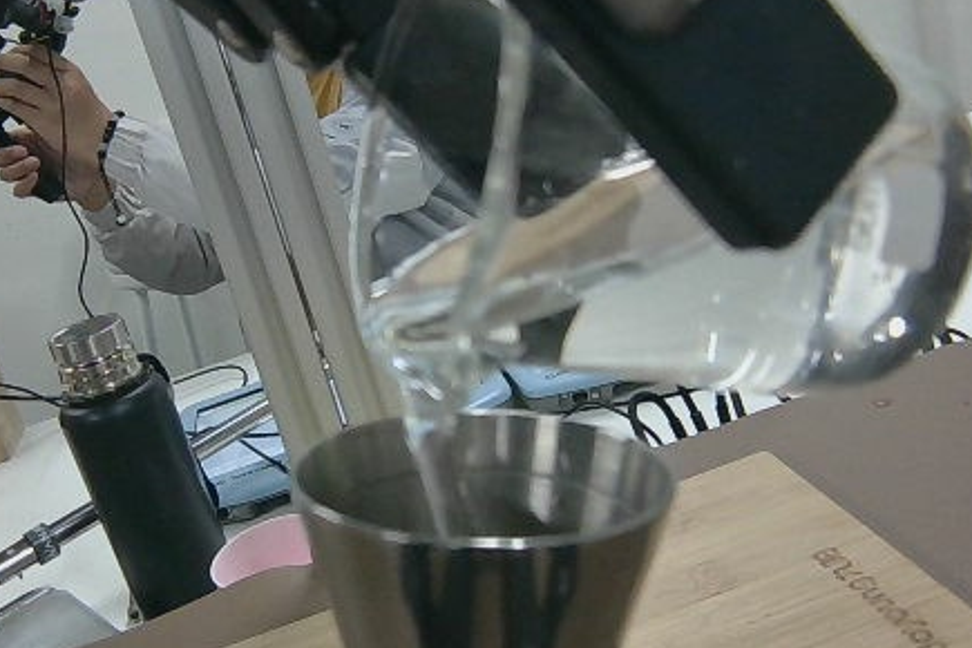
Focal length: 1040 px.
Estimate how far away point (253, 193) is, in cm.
46.0
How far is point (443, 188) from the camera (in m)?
0.180
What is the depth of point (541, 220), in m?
0.149
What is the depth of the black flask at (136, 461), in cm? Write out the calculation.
True size ≈ 6.6 cm
Endpoints: (86, 482), (186, 442)
Size in pixels = √((186 − 86)² + (482 − 442)²) = 108 px
Depth = focal length × true size / size in pixels = 1040 × 6.6 / 108 = 63.6 cm
